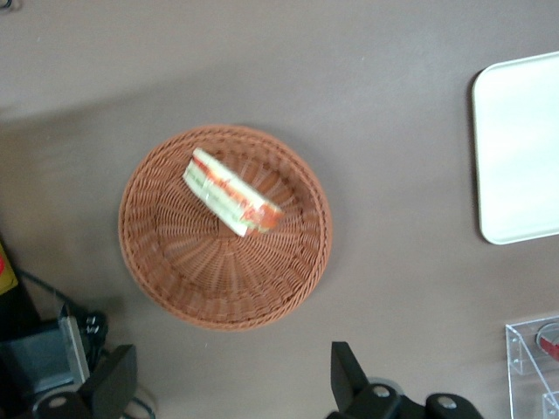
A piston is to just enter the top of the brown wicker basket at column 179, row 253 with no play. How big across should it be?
Around 26.3 centimeters.

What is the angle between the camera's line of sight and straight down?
Around 9°.

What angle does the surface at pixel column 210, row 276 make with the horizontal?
Around 8°.

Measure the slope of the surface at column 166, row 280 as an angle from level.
Around 47°.

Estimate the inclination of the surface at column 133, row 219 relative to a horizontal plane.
Around 43°.

